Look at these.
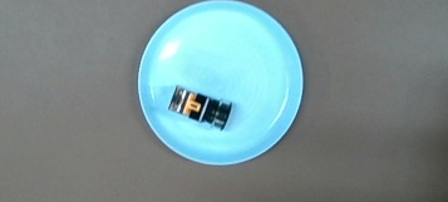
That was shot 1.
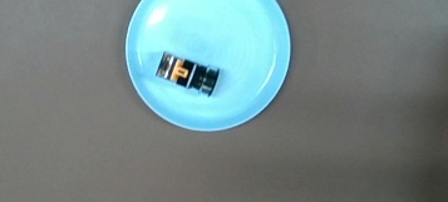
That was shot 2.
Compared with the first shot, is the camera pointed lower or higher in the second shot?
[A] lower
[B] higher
[A] lower
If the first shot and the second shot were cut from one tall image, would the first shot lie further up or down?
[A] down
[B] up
[B] up
